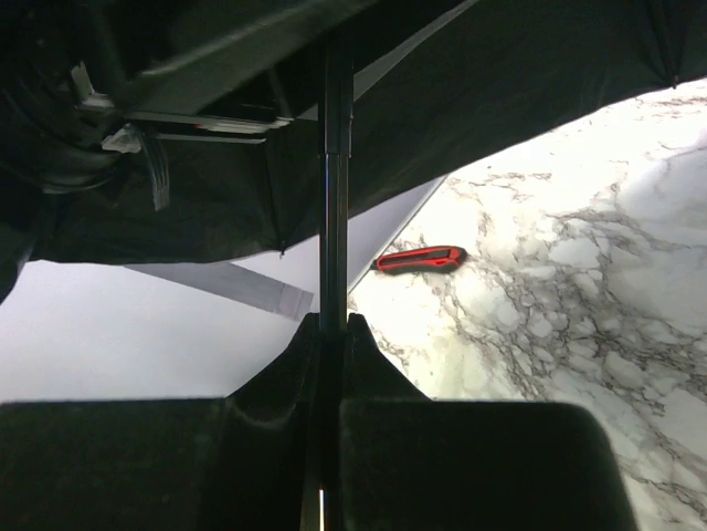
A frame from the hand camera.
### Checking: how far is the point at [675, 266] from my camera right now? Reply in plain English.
The point at [675, 266] has a depth from the camera of 42.3 cm.

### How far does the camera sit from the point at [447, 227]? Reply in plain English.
The camera sees the point at [447, 227] at a depth of 64.9 cm.

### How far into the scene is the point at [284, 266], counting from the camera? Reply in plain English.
The point at [284, 266] is at a depth of 69.5 cm.

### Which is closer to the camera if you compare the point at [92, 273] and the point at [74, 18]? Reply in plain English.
Depth-wise, of the point at [92, 273] and the point at [74, 18], the nearer is the point at [74, 18].

